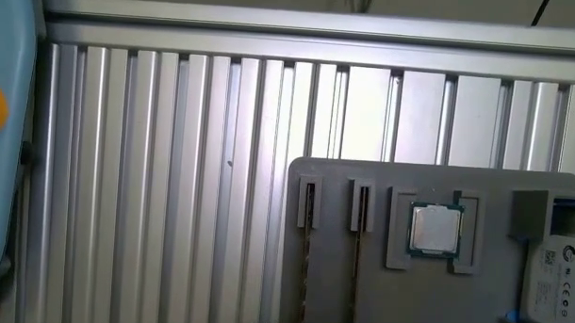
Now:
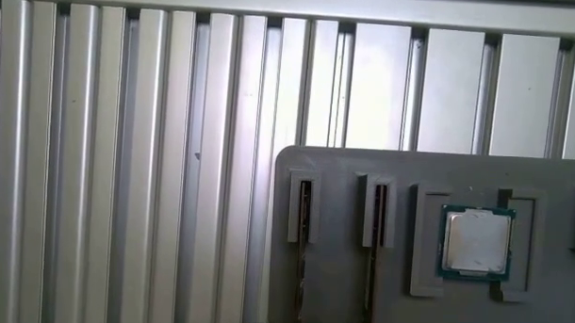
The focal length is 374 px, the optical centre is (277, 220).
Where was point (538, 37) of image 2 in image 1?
[485, 78]
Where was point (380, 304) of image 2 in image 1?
[364, 275]
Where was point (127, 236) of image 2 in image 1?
[177, 223]
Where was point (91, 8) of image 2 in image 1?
[153, 53]
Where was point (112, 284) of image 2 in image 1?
[165, 259]
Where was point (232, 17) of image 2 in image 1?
[257, 61]
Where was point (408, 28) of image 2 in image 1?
[388, 70]
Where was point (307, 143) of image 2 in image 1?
[312, 155]
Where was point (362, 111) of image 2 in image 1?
[353, 132]
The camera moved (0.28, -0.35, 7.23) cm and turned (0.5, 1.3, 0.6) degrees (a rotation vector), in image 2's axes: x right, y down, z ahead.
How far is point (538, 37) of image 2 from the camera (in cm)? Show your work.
In image 1: (485, 78)
Lens distortion: small
With the camera's turn undone = (485, 78) rotated by (-0.5, -1.3, -0.6) degrees = (472, 81)
Parallax in x = 472 - 538 = -66 px
Pixels from centre = 472 - 277 = 195 px
Depth = (focal length * move right - pixels from centre * move ahead) / parallax = (374 * 0.28 - 195 * 7.23) / (-66) = (104.72 - 1409.85) / (-66) = -1305.13 / (-66) = 19.8 cm
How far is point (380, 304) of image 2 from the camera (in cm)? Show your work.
In image 1: (364, 275)
Lens distortion: small
With the camera's turn undone = (364, 275) rotated by (-0.5, -1.3, -0.6) degrees = (356, 277)
Parallax in y = 277 - 304 = -27 px
Pixels from centre = 277 - 220 = 57 px
Depth = (focal length * move down - pixels from centre * move ahead) / parallax = (374 * (-0.35) - 57 * 7.23) / (-27) = (-130.9 - 412.11) / (-27) = -543.01 / (-27) = 20.1 cm
